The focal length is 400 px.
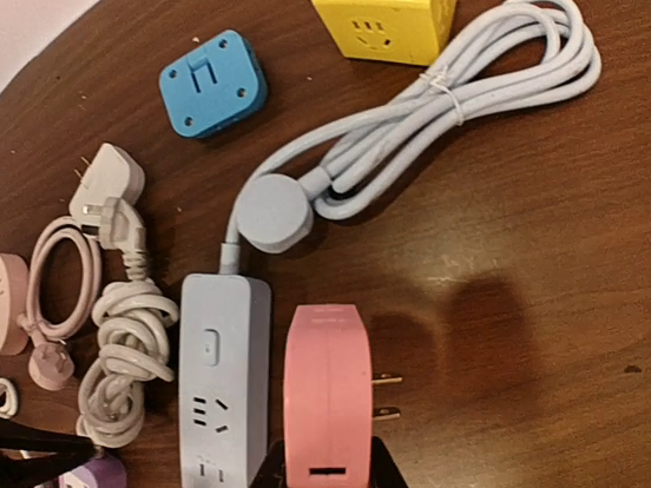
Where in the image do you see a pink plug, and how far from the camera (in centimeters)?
[331, 400], 7.6 centimeters

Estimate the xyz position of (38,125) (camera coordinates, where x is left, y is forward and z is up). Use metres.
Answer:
(0.311, 0.343, 0.129)

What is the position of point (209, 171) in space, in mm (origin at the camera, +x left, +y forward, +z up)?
(74, 245, 46)

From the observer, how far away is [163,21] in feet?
0.950

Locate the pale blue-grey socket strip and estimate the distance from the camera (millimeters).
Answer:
(225, 377), 190 millimeters

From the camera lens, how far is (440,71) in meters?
0.175

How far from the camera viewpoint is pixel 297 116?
228 mm

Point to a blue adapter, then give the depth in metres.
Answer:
(211, 81), 0.226 metres

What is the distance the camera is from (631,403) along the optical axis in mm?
145

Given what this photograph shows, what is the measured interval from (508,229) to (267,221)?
11.6 centimetres

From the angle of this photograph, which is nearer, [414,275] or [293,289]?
[414,275]

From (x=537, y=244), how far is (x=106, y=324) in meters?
0.235

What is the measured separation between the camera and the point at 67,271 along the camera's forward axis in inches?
11.25

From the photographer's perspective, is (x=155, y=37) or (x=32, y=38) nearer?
(x=155, y=37)

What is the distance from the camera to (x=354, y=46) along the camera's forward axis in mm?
203

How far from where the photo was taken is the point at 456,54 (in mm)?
177

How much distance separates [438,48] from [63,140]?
1.100 ft

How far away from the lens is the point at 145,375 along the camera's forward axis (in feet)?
0.656

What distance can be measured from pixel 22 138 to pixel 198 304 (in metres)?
0.352

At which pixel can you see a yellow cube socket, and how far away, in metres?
(383, 5), 0.158 metres

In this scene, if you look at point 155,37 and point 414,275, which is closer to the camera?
point 414,275
